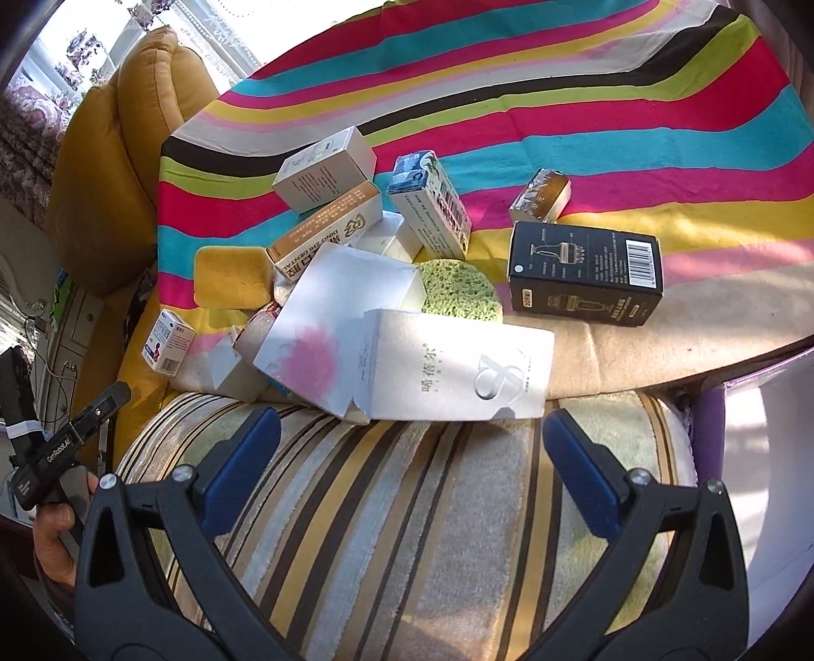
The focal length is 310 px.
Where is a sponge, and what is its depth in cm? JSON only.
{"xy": [233, 278], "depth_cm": 20.8}
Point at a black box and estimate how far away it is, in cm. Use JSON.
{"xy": [589, 274], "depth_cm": 13.3}
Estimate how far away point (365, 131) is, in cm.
36.5
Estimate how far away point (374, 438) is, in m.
0.148
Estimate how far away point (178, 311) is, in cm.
33.2
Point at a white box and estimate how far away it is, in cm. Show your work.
Position in the image: (422, 365)
Edge pixels: (448, 420), (459, 318)
Size in the image = sqrt((459 - 448)^2 + (420 - 318)^2) = 103 px
True size: about 4.0 cm
Depth = focal length * true size / size in the image = 310 * 4.0 / 103 = 12.0 cm
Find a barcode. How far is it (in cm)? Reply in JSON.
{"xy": [640, 253], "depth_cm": 12.6}
